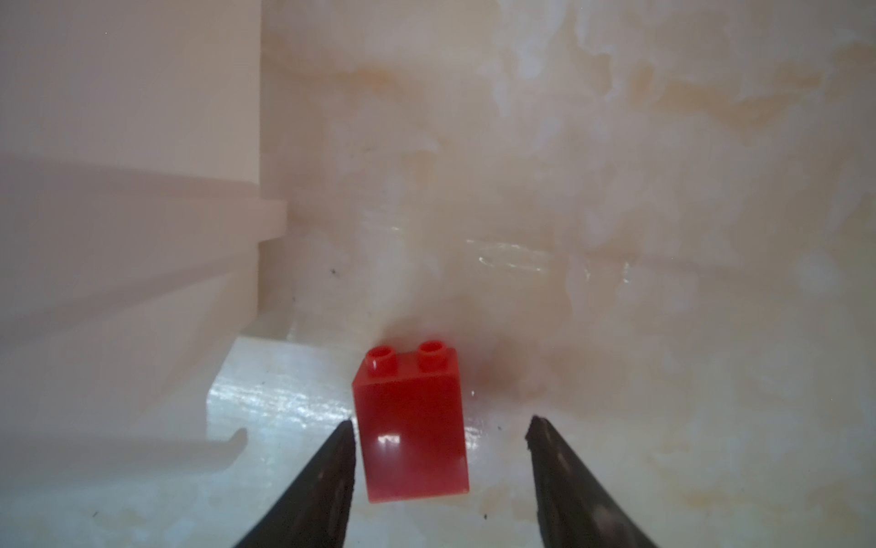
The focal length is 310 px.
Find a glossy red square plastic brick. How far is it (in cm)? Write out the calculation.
Pixel: (406, 387)
Edge pixels: (358, 426), (462, 415)
Apparent span = sqrt((462 - 358)^2 + (426 - 415)^2) = 105 px
True span ≈ 3.1 cm
Depth = focal length * true span / apparent span = 310 * 3.1 / 105 = 9.2 cm
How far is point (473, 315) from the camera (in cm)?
10.3
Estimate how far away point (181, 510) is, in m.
0.111
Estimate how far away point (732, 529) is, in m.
0.118
